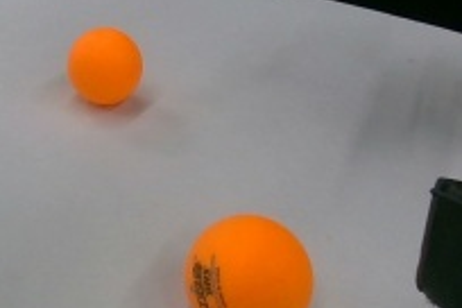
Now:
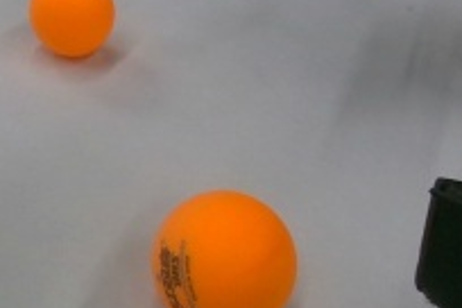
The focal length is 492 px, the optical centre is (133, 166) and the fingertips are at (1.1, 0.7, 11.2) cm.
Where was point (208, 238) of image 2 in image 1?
[235, 252]
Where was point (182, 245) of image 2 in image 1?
[212, 259]
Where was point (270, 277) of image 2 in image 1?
[291, 288]
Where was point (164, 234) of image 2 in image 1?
[195, 251]
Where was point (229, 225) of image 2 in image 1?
[253, 241]
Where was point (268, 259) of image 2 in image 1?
[289, 272]
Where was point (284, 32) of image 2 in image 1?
[298, 82]
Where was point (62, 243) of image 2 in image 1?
[101, 264]
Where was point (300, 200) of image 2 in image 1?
[316, 229]
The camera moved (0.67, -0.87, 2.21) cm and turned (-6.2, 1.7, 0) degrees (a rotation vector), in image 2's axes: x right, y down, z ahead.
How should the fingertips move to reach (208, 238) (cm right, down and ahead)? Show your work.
Same point in image 1: (235, 252)
Lens distortion: small
With the camera's turn undone = (235, 252) rotated by (6.2, -1.7, 0) degrees = (219, 198)
Parallax in y = 198 − 238 = -40 px
Pixels from centre = 198 − 166 = 32 px
Depth = (focal length × move down − pixels from centre × move ahead) ÷ parallax = (492 × (-0.87) − 32 × 2.21) ÷ (-40) = (-428.04 − 70.72) ÷ (-40) = -498.76 ÷ (-40) = 12.5 cm
Right of the camera = (x − centre x) × depth ÷ focal length = (208 − 133) × 12.5 ÷ 492 = 1.9 cm
Down from the camera = (y − centre y) × depth ÷ focal length = (238 − 166) × 12.5 ÷ 492 = 1.8 cm
Offset = (right, down, depth) − fingertips = (1.9, 1.8, 12.5) − (1.1, 0.7, 11.2) = (0.8, 1.1, 1.3) cm
Between the fingers? maybe
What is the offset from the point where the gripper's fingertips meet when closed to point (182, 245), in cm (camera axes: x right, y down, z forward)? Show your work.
Same point in image 1: (212, 259)
Lens distortion: small
With the camera's turn undone = (212, 259) rotated by (6.2, -1.7, 0) degrees = (196, 204)
Parallax in y = 204 − 245 = -41 px
Pixels from centre = 204 − 166 = 38 px
Depth = (focal length × move down − pixels from centre × move ahead) ÷ parallax = (492 × (-0.87) − 38 × 2.21) ÷ (-41) = (-428.04 − 83.98) ÷ (-41) = -512.02 ÷ (-41) = 12.5 cm
Right of the camera = (x − centre x) × depth ÷ focal length = (182 − 133) × 12.5 ÷ 492 = 1.2 cm
Down from the camera = (y − centre y) × depth ÷ focal length = (245 − 166) × 12.5 ÷ 492 = 2.0 cm
Offset = (right, down, depth) − fingertips = (1.2, 2.0, 12.5) − (1.1, 0.7, 11.2) = (0.1, 1.3, 1.3) cm
Between the fingers? maybe
